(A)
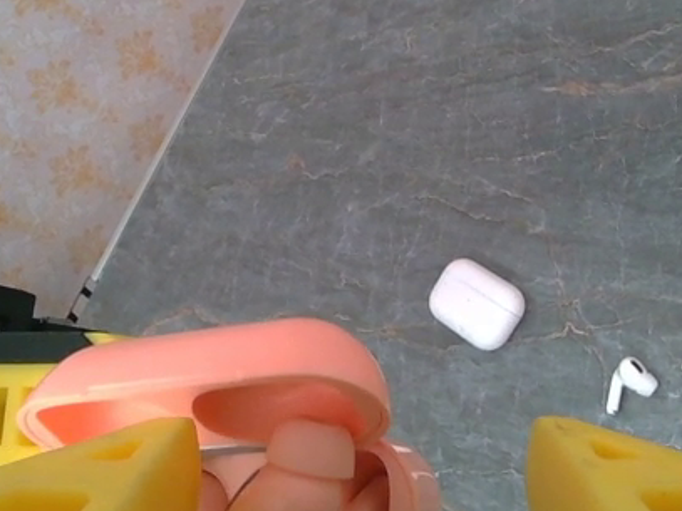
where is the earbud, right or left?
right

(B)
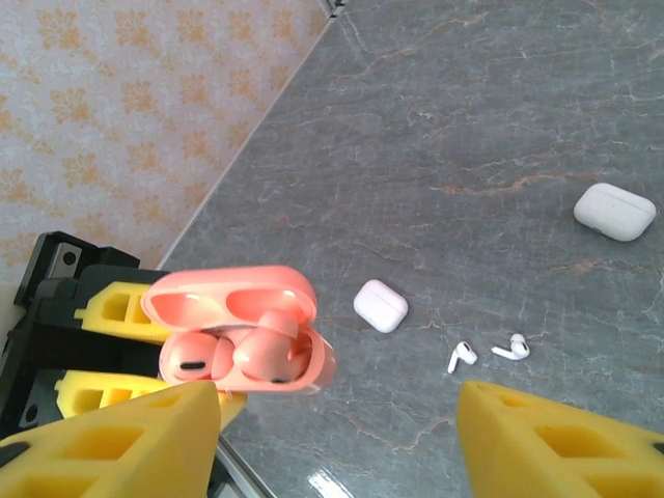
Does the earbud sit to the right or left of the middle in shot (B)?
right

